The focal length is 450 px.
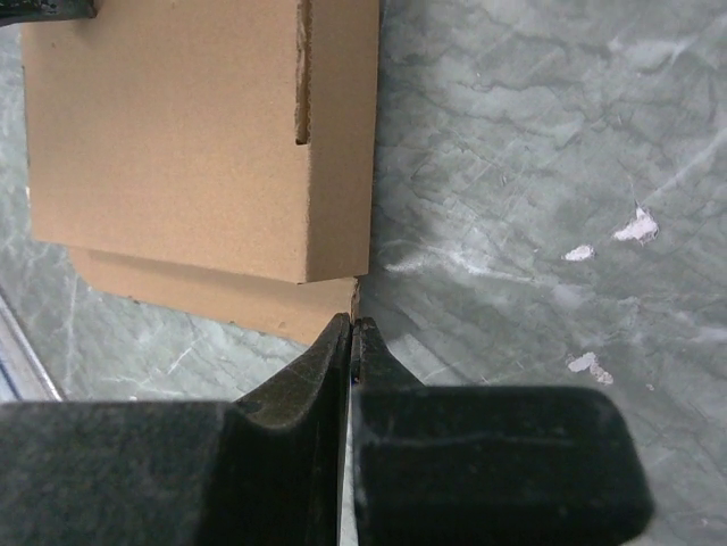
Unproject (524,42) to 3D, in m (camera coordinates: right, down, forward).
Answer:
(0.043, -0.065, 0.127)

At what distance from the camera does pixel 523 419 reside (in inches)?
1.29

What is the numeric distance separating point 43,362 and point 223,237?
303 mm

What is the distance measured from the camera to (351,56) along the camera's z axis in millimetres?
138

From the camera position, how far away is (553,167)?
0.127 metres

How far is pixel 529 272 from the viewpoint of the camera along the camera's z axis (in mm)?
134

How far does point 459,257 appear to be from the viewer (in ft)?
0.480

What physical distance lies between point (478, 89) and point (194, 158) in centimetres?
9.8

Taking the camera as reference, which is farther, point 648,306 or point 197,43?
point 197,43

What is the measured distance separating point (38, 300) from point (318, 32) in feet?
1.104

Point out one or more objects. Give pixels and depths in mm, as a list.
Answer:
- paper box [170, 137]: 163 mm

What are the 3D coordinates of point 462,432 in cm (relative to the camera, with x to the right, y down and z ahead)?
(0.7, 1.2, 3.2)

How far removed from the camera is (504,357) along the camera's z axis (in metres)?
0.142

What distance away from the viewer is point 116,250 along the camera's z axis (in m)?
0.194

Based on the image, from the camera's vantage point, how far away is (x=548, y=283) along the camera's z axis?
5.19 inches

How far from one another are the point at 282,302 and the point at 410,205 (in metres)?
0.065

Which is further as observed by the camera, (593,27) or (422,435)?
(593,27)

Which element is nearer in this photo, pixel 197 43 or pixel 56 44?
pixel 197 43
